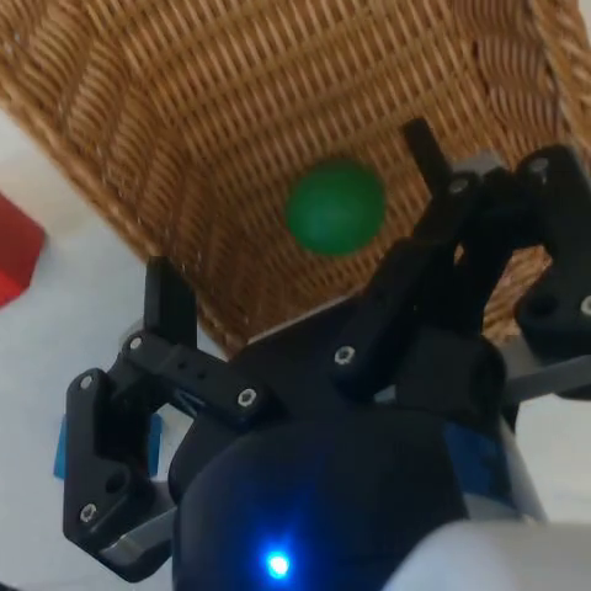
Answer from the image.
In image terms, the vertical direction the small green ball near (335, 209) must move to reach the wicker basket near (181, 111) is up.
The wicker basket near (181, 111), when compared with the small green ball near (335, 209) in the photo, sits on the left.
